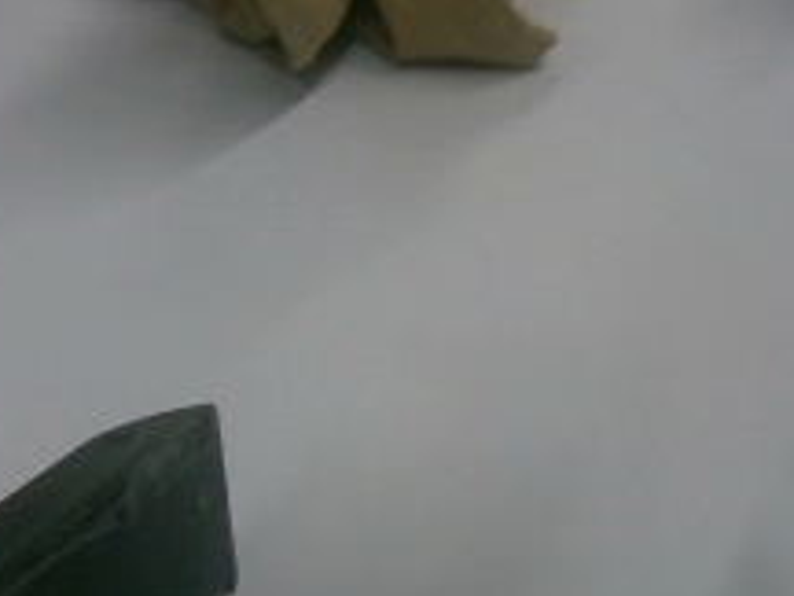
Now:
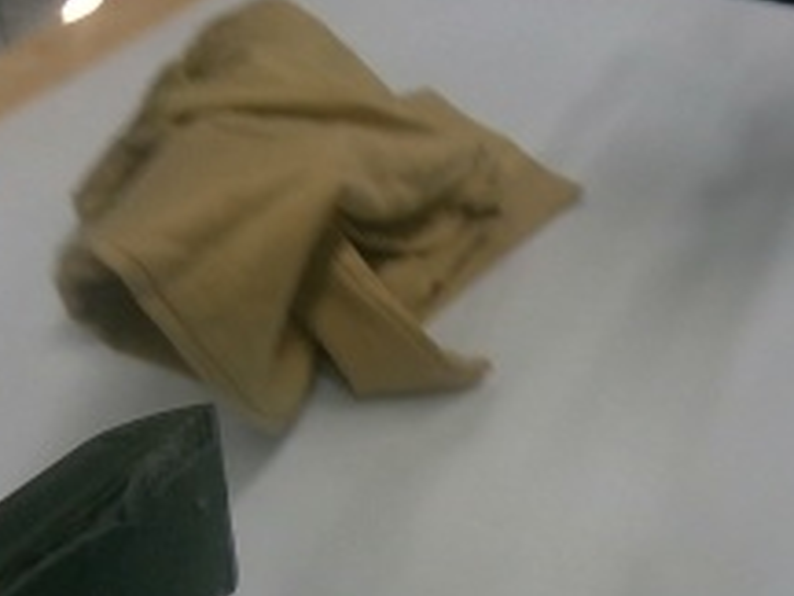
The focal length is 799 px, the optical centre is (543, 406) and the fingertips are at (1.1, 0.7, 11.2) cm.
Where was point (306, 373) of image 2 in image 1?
[341, 12]
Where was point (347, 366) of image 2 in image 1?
[391, 17]
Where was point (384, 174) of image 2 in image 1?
out of view
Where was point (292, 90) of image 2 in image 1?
out of view
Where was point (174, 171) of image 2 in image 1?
out of view
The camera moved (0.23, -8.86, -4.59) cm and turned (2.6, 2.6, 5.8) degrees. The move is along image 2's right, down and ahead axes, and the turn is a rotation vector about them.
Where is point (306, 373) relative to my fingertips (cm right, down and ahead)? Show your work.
In image 1: (341, 12)
Lens distortion: small
Corrected for the turn = (341, 12) rotated by (-2.6, -2.6, -5.8) degrees = (270, 75)
Parallax in y = 75 − 373 = -298 px
Pixels from centre = 75 − 406 = -331 px
Depth = (focal length × move down − pixels from centre × move ahead) / parallax = (799 × (-8.86) − (-331) × (-4.59)) / (-298) = (-7079.14 − 1519.29) / (-298) = -8598.43 / (-298) = 28.9 cm
Right of the camera = (x − centre x) × depth / focal length = (306 − 543) × 28.9 / 799 = -8.6 cm
Down from the camera = (y − centre y) × depth / focal length = (373 − 406) × 28.9 / 799 = -1.2 cm
From the fingertips = (right, down, depth) − fingertips = (-8.6, -1.2, 28.9) − (1.1, 0.7, 11.2) = (-9.7, -1.9, 17.7) cm
Between the fingers? no
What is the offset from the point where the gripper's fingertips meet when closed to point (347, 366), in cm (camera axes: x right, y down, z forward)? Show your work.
In image 1: (391, 17)
Lens distortion: small
Corrected for the turn = (391, 17) rotated by (-2.6, -2.6, -5.8) degrees = (320, 76)
Parallax in y = 76 − 366 = -290 px
Pixels from centre = 76 − 406 = -330 px
Depth = (focal length × move down − pixels from centre × move ahead) / parallax = (799 × (-8.86) − (-330) × (-4.59)) / (-290) = (-7079.14 − 1514.7) / (-290) = -8593.84 / (-290) = 29.6 cm
Right of the camera = (x − centre x) × depth / focal length = (347 − 543) × 29.6 / 799 = -7.3 cm
Down from the camera = (y − centre y) × depth / focal length = (366 − 406) × 29.6 / 799 = -1.5 cm
From the fingertips = (right, down, depth) − fingertips = (-7.3, -1.5, 29.6) − (1.1, 0.7, 11.2) = (-8.4, -2.2, 18.4) cm
Between the fingers? no
